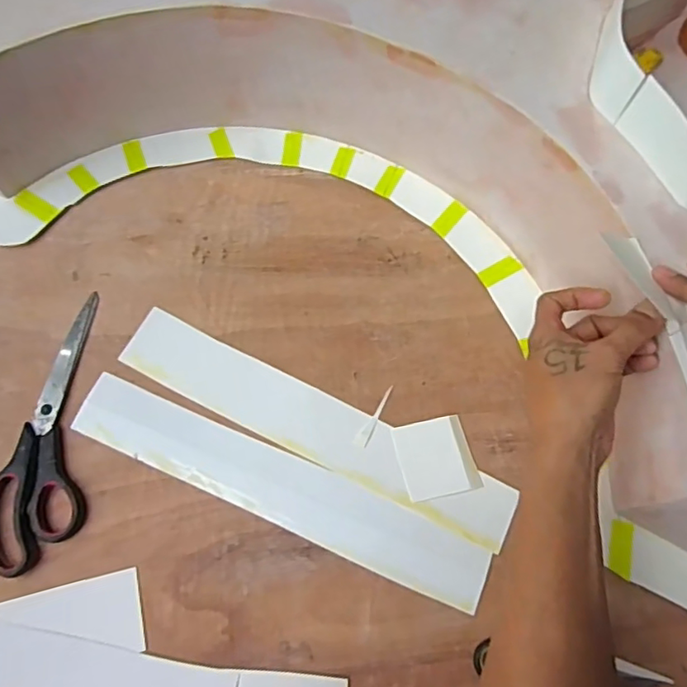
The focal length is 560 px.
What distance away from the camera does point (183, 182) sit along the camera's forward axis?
1.836 feet

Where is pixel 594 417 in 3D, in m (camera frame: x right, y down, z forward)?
(0.160, 0.047, 0.357)

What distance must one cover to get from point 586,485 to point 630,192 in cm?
22.4

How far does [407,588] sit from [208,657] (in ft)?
0.522

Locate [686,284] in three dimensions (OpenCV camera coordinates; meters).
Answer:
(0.231, -0.040, 0.378)

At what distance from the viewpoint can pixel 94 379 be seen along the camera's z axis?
0.493 m

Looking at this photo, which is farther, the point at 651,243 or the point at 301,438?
the point at 301,438

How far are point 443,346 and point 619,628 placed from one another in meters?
0.264

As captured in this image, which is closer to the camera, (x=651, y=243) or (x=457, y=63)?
(x=651, y=243)

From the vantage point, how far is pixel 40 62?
459mm

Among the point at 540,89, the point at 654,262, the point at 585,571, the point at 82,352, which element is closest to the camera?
the point at 585,571

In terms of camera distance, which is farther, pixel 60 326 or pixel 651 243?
pixel 60 326

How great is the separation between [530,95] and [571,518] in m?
0.324

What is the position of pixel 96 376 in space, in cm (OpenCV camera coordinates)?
(-21.8, 2.9, 49.3)

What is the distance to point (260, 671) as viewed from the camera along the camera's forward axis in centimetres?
42.2

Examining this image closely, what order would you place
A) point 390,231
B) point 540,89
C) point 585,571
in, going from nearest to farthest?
point 585,571 → point 540,89 → point 390,231

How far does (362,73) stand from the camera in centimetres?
49.9

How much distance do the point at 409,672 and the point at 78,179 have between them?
1.754ft

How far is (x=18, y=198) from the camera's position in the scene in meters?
0.543

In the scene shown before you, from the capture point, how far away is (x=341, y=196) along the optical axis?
1.856 ft

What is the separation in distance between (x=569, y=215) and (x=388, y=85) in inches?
7.71

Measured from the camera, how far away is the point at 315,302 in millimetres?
529

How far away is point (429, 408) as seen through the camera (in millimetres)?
500
